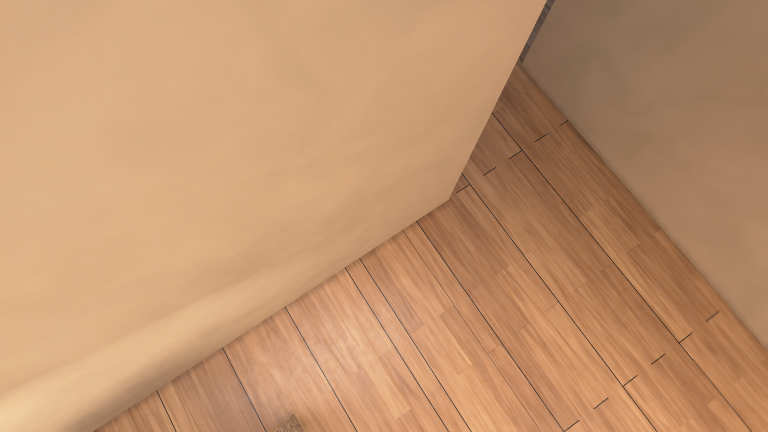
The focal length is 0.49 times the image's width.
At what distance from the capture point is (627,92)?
91.99 inches

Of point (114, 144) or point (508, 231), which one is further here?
point (508, 231)

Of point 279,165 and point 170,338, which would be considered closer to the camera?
point 279,165

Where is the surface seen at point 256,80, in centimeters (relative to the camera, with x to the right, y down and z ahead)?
(-21.4, -22.8, 65.2)

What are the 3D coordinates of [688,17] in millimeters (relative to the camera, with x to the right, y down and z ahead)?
(1423, -928, 1813)

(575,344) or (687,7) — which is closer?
(687,7)

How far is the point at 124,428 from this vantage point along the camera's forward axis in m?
2.464

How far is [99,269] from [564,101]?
2955 millimetres

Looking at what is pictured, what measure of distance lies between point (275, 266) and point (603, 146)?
7.923 feet

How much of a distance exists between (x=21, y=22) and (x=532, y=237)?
273.9 cm

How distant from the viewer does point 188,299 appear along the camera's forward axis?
1386mm

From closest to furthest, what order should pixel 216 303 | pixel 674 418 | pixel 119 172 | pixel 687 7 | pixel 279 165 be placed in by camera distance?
pixel 119 172 → pixel 279 165 → pixel 216 303 → pixel 687 7 → pixel 674 418

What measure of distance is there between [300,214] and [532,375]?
1.999 metres

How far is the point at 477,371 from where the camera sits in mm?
2508

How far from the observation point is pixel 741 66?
173.7cm

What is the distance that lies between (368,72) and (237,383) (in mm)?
2376

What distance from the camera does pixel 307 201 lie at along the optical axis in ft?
4.094

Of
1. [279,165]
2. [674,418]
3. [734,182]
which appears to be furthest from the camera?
[674,418]

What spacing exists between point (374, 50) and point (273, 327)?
2.241m

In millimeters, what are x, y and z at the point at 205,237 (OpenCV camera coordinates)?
(-480, 58, 1043)

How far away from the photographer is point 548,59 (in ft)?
9.047

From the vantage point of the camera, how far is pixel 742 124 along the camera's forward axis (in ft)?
6.135

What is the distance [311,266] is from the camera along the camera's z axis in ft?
6.796
